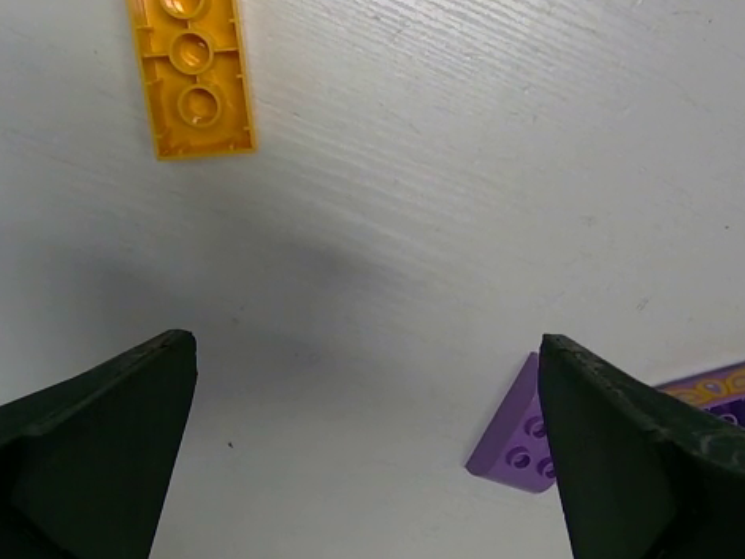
From the fingertips, the distance to the purple lego at <512, 452> comes to 0.14 meters.
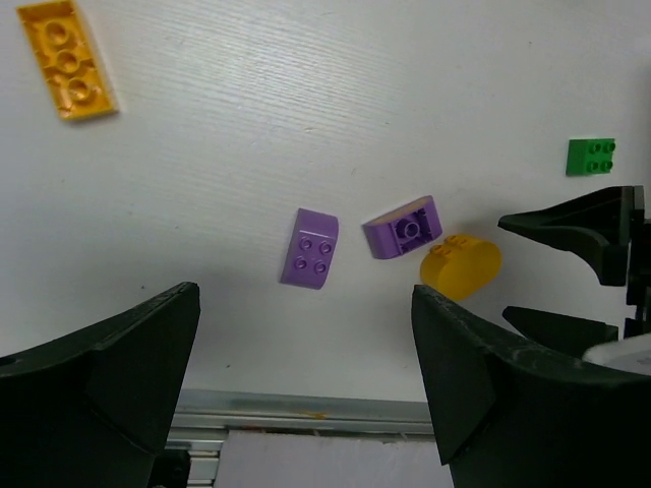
From the fingertips, the distance to the purple lego at <412, 226> comes to 0.20 meters.
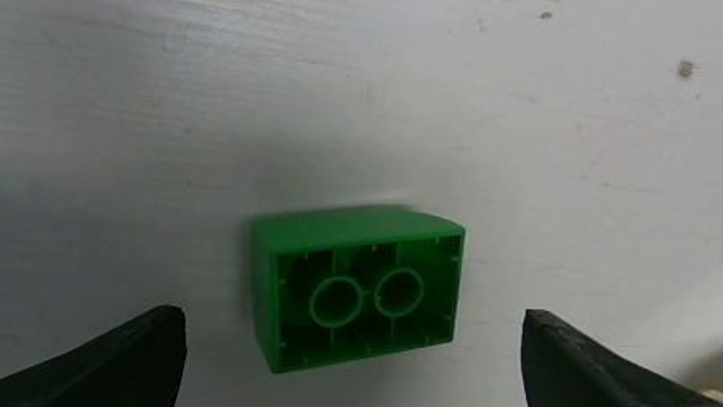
From the fingertips, the distance to the green lego comes to 0.01 meters.
